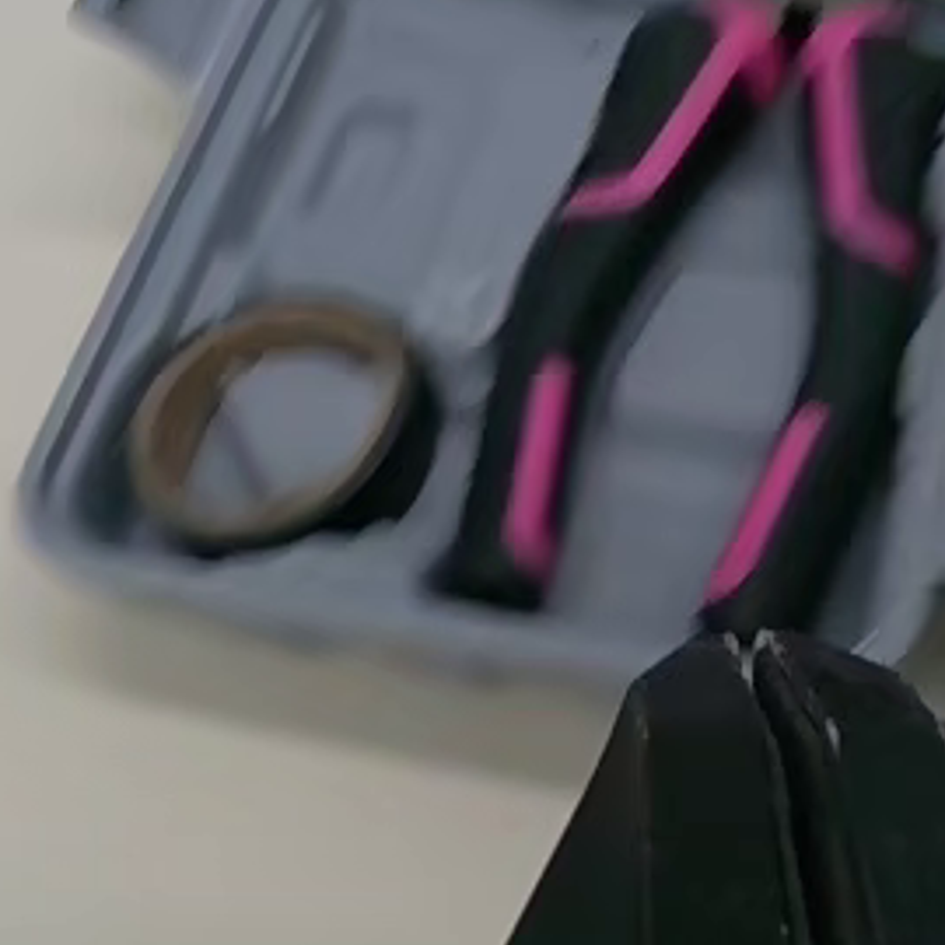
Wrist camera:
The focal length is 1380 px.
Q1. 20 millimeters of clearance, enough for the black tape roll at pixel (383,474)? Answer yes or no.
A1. No.

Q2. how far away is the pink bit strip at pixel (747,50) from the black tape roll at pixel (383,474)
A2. Estimated: 79 millimeters.

